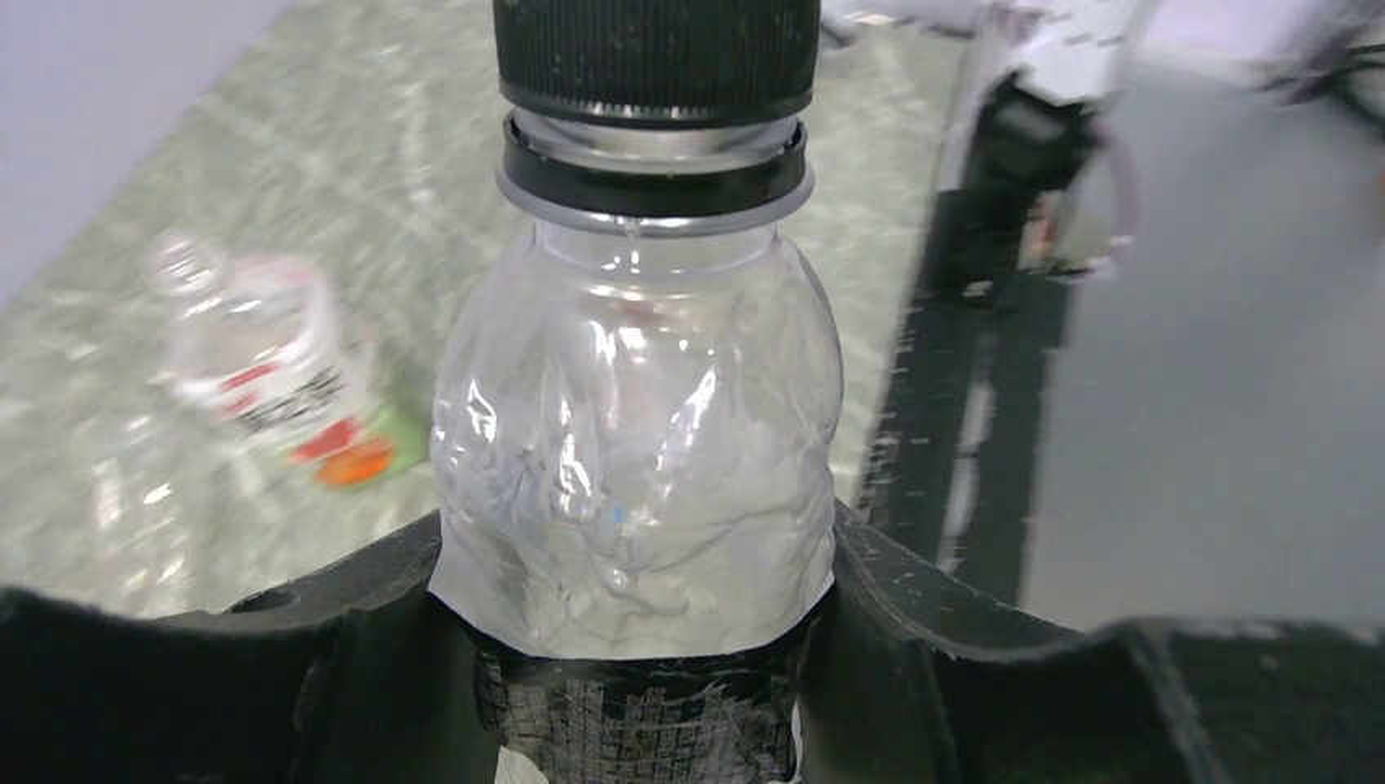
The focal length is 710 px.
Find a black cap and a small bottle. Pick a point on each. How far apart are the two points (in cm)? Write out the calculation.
Black cap: at (632, 64), depth ≈ 6.6 cm
Small bottle: at (271, 368), depth ≈ 36.5 cm
Difference across the image ≈ 21.4 cm
Depth difference = 36.5 - 6.6 = 29.9 cm
Distance = sqrt(difference across the image^2 + depth difference^2) = sqrt(21.4^2 + 29.9^2) = 36.8 cm
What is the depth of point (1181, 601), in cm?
46.6
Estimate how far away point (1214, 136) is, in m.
0.656
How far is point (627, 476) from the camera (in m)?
0.078
